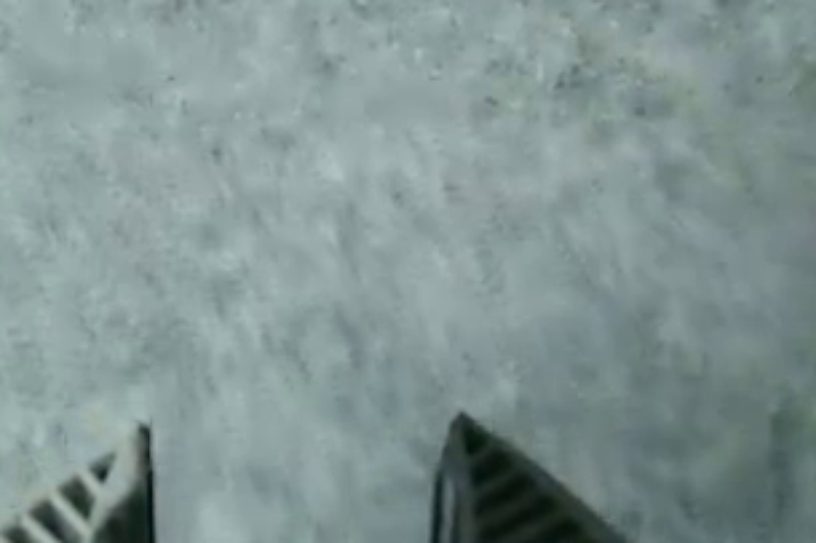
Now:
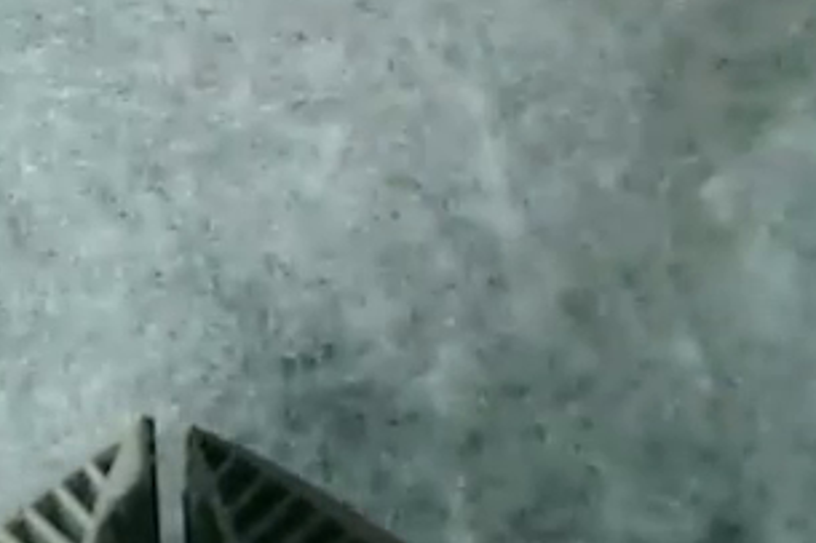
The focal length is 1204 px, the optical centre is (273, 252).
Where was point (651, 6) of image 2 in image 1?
out of view
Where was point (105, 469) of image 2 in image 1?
on the gripper
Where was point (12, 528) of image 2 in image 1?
on the gripper
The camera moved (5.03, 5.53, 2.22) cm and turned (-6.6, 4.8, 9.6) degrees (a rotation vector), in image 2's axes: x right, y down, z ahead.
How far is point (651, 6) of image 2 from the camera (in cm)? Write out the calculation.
Same point in image 1: out of view, so can't triangulate
Estimated depth ~ 16.2 cm
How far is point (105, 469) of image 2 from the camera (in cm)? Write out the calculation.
Same point in image 1: it moves with the camera, so can't triangulate
Estimated depth ~ 12.4 cm
